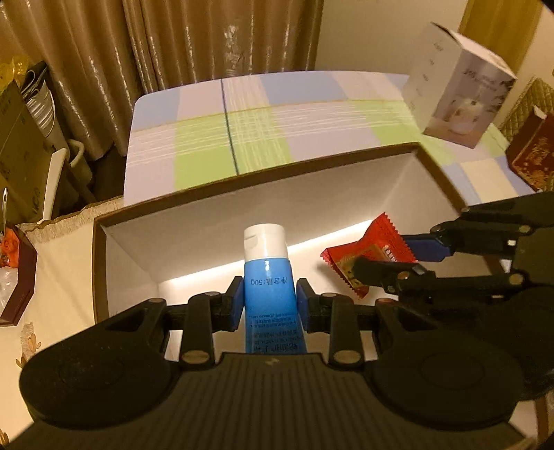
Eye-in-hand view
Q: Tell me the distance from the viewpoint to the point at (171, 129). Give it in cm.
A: Roughly 32.5 cm.
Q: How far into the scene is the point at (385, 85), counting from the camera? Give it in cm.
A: Roughly 44.2 cm.
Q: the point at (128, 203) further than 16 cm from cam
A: Yes.
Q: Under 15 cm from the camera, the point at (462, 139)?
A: No.
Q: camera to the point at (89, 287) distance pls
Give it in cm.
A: Roughly 46.1 cm.
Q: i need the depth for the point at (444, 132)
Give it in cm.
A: Roughly 35.2 cm.
